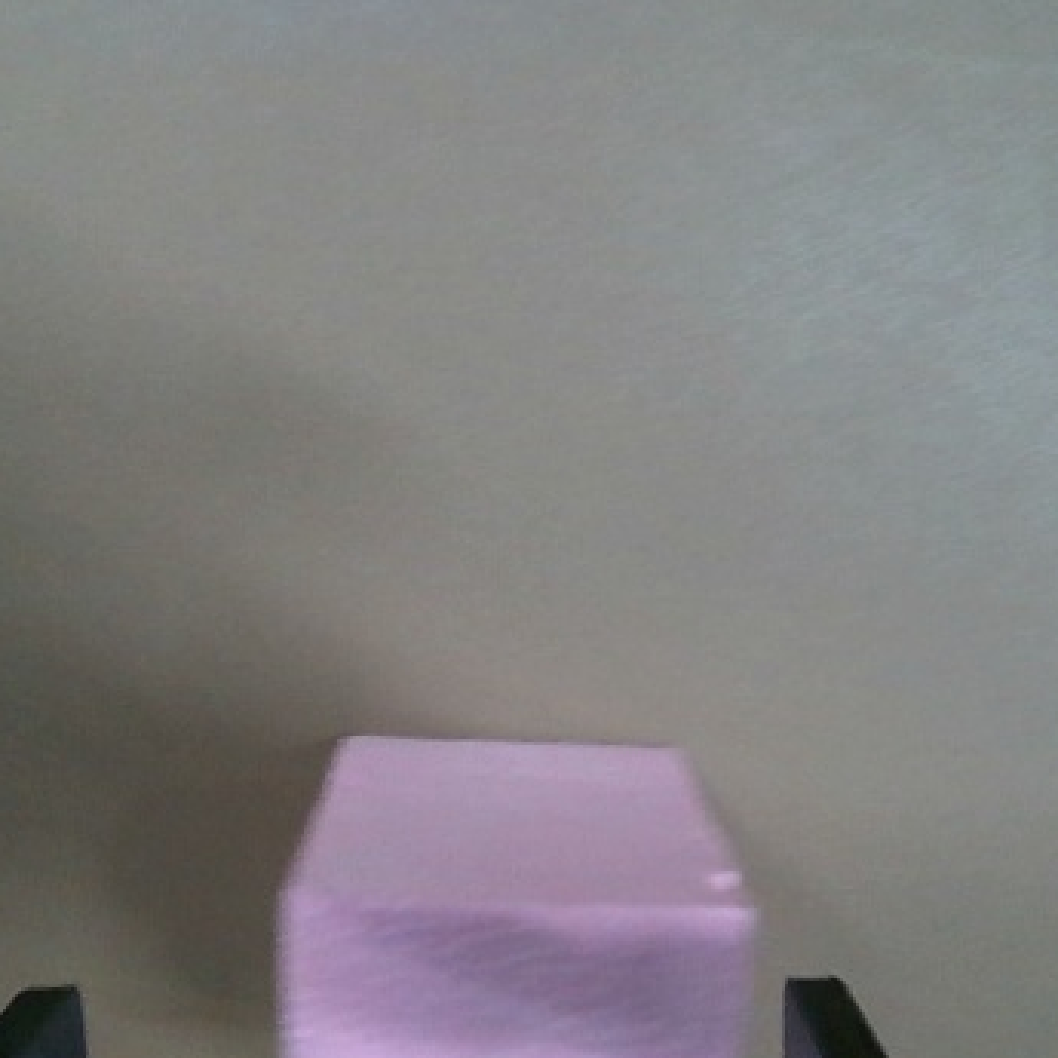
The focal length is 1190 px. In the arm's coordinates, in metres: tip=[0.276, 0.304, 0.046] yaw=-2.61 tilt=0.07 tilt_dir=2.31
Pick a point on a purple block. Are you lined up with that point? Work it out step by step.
Purple block: at (519, 918)
Going straight down, the gripper lands at: (438, 1001)
Offset right in the picture ~ 0.012 m
Offset up in the picture ~ 0.018 m
Picture right, in the arm's axes = (cos(yaw), sin(yaw)) = (cos(-2.61), sin(-2.61)) = (-0.862, -0.507)
Picture up, in the arm's axes = (-sin(yaw), cos(yaw)) = (0.507, -0.862)
Move = offset right * picture right + offset up * picture up = 0.012 * (-0.862, -0.507) + 0.018 * (0.507, -0.862) = (-0.001, -0.022) m
Target = tip + move = (0.276, 0.304) + (-0.001, -0.022) = (0.275, 0.282) m
Distance to move = sqrt((-0.001)**2 + (-0.022)**2) = 0.022 m
Lined up (within 0.02 m)? 0.022 >= 0.02, so no
